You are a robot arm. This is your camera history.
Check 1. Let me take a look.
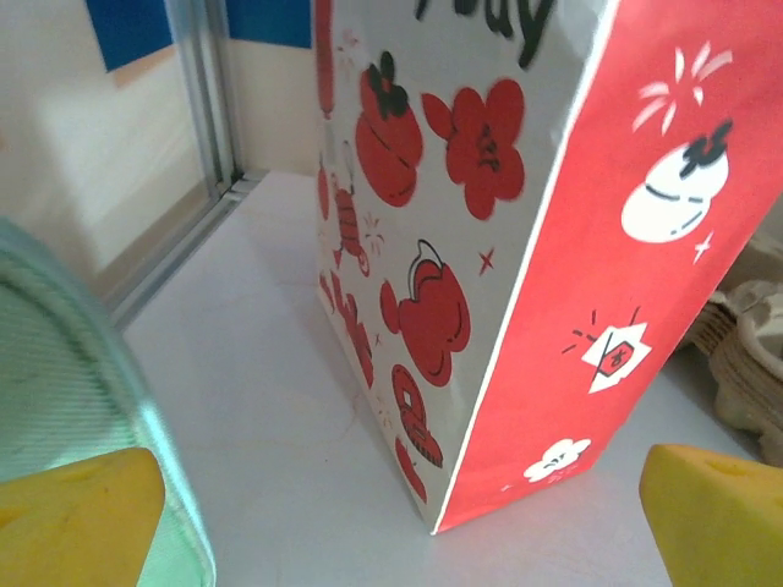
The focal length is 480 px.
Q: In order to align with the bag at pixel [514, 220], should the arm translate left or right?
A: Right.
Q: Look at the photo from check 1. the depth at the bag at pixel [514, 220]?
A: Approximately 13.3 centimetres.
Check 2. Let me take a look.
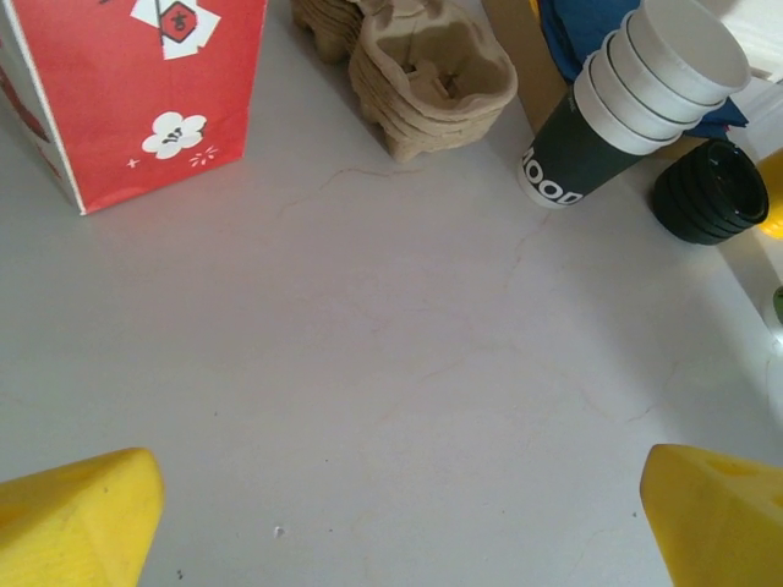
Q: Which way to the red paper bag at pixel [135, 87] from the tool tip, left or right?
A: Left.
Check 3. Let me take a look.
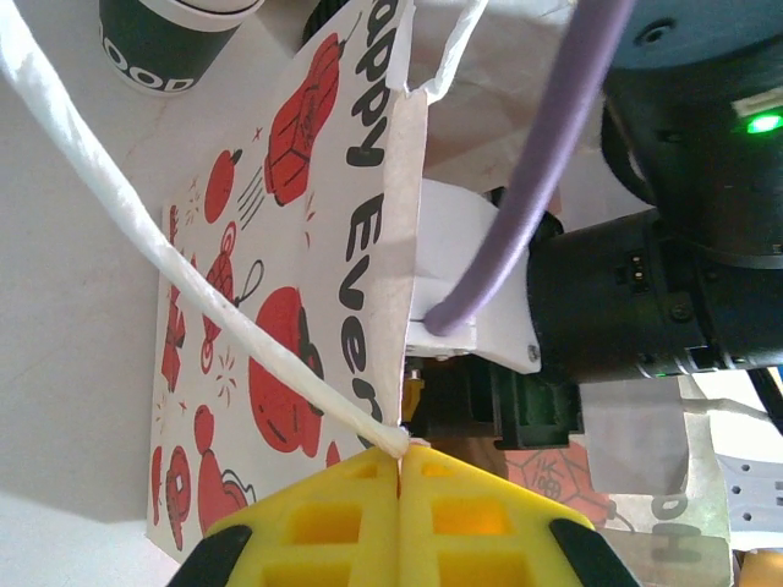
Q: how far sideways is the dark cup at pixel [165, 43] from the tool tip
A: Left 13.4 centimetres.
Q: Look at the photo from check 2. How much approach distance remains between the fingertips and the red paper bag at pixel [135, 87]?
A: Approximately 17.3 centimetres.
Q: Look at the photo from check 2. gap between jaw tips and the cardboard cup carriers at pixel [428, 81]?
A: Approximately 34.8 centimetres.
